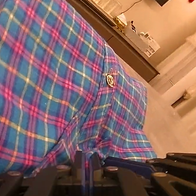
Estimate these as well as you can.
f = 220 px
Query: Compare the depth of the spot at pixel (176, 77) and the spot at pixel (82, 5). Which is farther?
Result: The spot at pixel (176, 77)
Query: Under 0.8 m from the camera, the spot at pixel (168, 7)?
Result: No
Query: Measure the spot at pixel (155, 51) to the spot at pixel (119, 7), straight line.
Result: 0.69 m
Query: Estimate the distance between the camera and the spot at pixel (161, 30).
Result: 2.08 m
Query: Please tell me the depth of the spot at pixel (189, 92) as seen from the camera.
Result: 1.98 m
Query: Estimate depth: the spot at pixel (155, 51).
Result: 2.21 m
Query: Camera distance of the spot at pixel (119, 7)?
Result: 1.74 m
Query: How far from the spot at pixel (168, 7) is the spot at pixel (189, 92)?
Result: 0.85 m
